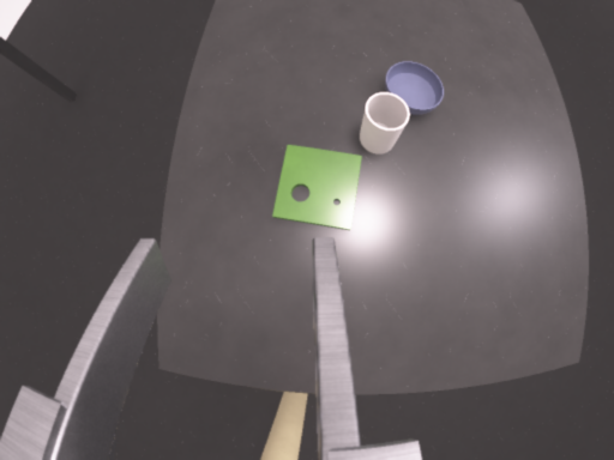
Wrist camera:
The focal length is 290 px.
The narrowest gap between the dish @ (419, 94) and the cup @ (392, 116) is 0.027 metres.
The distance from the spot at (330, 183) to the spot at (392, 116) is 0.121 metres.
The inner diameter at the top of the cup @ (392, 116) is 0.047 metres.
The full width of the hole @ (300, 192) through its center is 0.024 metres.
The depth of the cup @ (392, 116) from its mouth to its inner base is 0.072 metres.
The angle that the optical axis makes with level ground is 82 deg.
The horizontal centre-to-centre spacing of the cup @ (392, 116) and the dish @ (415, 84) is 0.095 metres.
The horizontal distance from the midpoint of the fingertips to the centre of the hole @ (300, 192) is 0.088 metres.
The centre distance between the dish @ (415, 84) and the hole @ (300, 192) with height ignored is 0.224 metres.
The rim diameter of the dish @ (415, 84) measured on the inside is 0.083 metres.
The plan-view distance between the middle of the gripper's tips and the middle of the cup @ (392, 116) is 0.201 metres.
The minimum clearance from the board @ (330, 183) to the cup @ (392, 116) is 0.015 metres.
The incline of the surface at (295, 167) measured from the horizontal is 0 deg.
